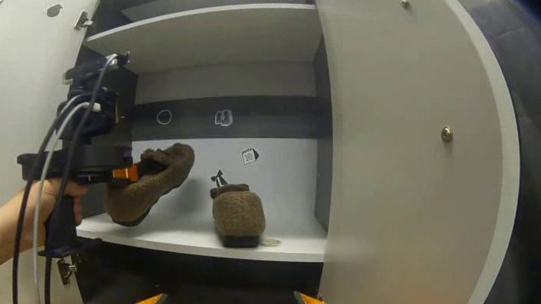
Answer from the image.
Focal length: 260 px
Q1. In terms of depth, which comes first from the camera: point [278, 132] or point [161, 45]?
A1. point [161, 45]

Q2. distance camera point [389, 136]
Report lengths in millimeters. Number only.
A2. 190

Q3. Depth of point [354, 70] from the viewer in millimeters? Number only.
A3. 260

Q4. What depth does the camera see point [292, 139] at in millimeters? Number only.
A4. 661

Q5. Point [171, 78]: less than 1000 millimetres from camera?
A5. yep

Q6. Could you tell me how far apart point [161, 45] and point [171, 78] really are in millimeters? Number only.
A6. 176

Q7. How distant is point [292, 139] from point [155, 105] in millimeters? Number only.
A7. 409

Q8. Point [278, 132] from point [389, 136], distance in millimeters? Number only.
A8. 481

